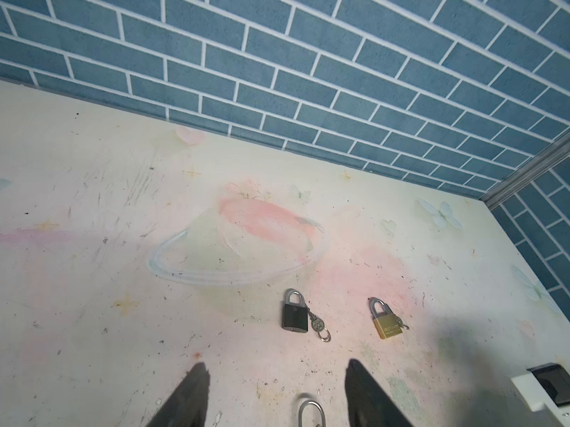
> I want the one farther from the camera, the point at (x=311, y=112) or the point at (x=235, y=20). Tell me briefly.
The point at (x=311, y=112), I'd say.
> I'm trying to figure out if the point at (x=257, y=184) or the point at (x=6, y=412) is closer to the camera. Which? Tell me briefly.
That's the point at (x=6, y=412).
> How far apart, point to point, are the point at (x=6, y=412) and the point at (x=257, y=184)? (in cm) Tell me briefly.
That's roughly 37.6 centimeters.
> What's the front-to-back distance from the point at (x=90, y=206) to the point at (x=446, y=337), relative to the camera? (in cm) Tell me briefly.
6.9 centimeters more distance.
> Find the depth of the point at (x=327, y=173). (in cm) Tell me briefly.
That's 53.3 centimeters.
